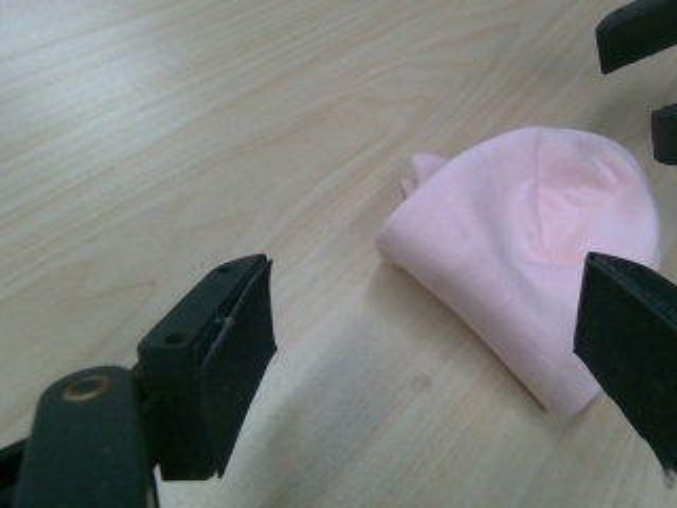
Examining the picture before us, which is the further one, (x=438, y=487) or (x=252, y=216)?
(x=252, y=216)

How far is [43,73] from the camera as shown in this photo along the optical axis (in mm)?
209

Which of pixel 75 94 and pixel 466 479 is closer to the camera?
pixel 466 479

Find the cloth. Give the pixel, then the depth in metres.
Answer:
[536,231], 0.158 metres

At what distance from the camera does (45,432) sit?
0.191ft

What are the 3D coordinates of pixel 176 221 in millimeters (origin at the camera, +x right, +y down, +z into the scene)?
(-58, -12, 173)

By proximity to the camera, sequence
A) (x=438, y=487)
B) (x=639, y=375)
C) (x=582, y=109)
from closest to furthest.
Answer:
1. (x=639, y=375)
2. (x=438, y=487)
3. (x=582, y=109)

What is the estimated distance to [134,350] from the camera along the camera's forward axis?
5.79 inches

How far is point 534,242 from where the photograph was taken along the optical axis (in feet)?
0.511

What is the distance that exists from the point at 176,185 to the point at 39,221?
0.153 feet

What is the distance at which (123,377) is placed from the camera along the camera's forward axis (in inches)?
2.66

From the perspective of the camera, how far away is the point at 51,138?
0.190 m

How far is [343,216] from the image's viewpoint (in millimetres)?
178

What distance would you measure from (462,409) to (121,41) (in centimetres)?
22.0

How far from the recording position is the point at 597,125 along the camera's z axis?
0.217 m

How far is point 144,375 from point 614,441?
0.465 feet

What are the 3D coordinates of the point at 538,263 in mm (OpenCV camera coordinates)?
(68, 3, 150)

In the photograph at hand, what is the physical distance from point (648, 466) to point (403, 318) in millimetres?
90
